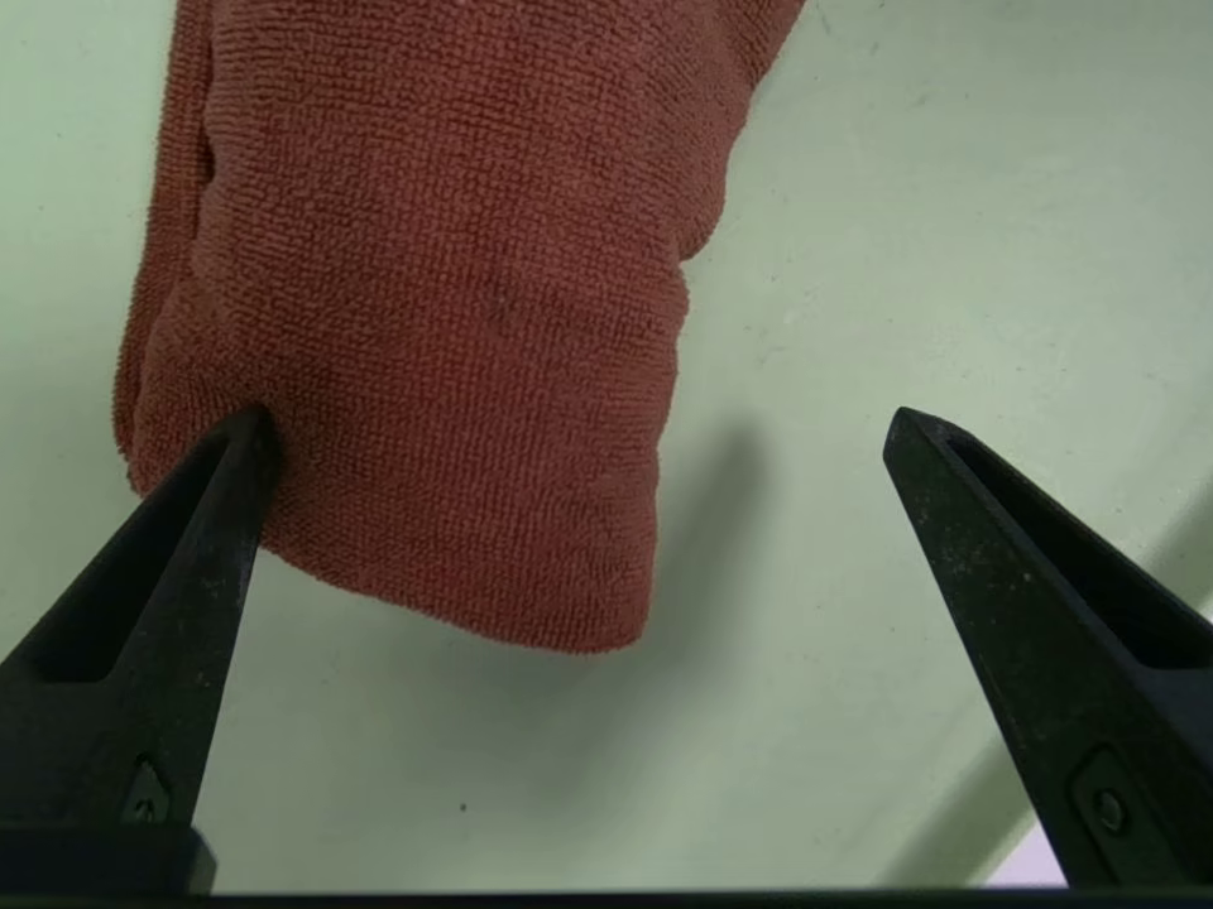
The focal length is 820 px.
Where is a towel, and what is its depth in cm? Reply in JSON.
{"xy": [431, 317], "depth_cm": 10.7}
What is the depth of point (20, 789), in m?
0.063
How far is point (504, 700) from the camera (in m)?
0.168
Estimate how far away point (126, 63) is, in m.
0.159
